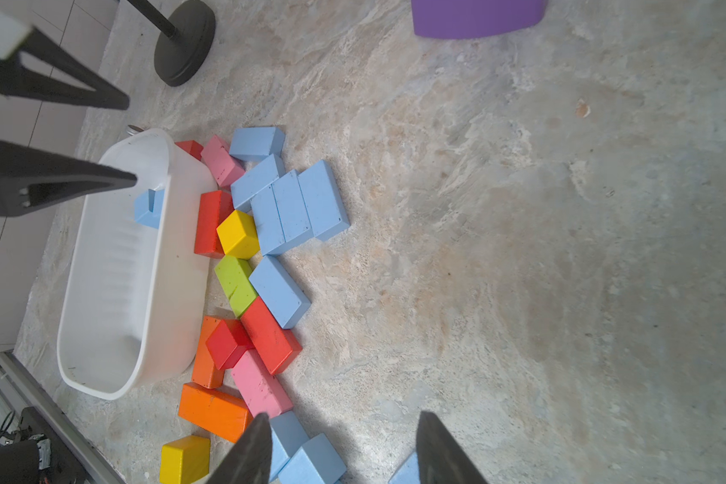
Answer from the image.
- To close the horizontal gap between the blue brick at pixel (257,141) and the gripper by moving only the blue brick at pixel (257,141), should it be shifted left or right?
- right
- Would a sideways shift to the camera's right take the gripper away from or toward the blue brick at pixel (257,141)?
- away from
